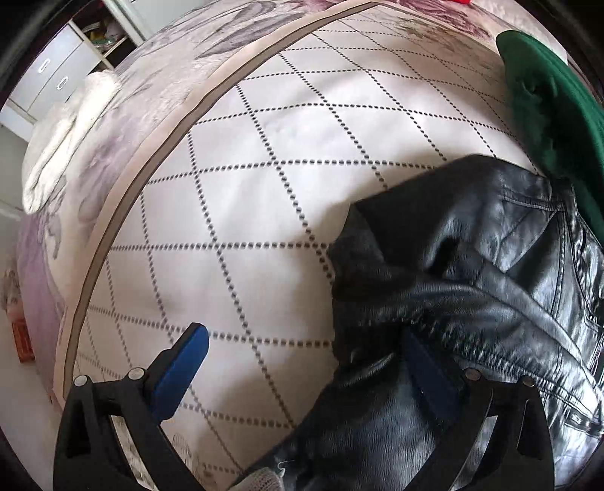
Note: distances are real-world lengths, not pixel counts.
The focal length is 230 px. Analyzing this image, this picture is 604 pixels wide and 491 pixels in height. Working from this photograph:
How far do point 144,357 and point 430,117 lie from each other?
1.074ft

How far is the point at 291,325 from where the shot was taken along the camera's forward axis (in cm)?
14.3

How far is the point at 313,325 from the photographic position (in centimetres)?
14.0

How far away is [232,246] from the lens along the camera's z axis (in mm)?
161

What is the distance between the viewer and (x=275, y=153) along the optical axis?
17.1 cm

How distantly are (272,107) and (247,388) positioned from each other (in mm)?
234

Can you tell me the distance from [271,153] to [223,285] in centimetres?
10.9

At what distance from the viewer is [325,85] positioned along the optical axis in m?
0.183

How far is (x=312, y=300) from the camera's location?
144mm

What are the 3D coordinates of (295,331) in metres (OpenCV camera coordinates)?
(-0.005, 0.046, 0.141)

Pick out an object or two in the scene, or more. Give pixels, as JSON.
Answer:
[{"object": "jacket", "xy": [472, 272]}]

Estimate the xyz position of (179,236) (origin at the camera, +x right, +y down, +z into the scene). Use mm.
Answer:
(-100, -18, 170)

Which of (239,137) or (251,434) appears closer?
(251,434)

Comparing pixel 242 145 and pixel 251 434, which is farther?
pixel 242 145

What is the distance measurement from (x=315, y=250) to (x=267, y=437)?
0.453ft

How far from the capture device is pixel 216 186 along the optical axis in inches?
6.80

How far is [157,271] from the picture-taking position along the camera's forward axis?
0.543 feet
